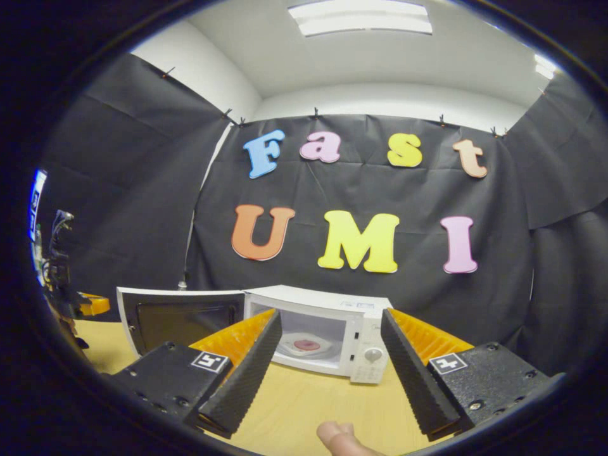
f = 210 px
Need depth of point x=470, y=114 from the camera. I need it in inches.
Close to 42.0 in.
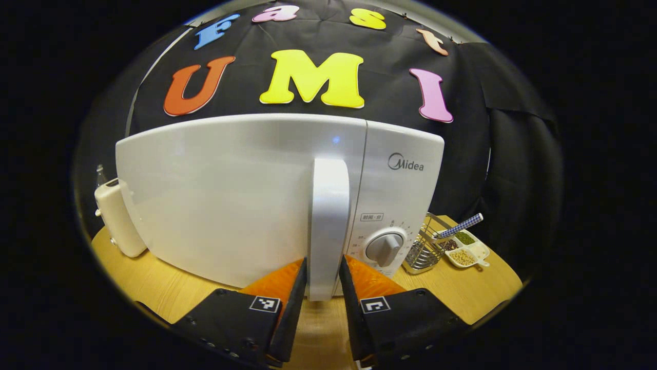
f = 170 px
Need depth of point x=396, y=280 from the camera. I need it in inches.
Close to 9.4 in.
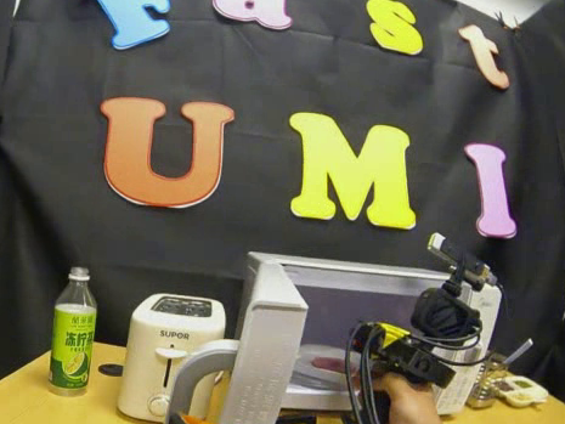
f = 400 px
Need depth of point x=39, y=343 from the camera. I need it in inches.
Close to 30.8 in.
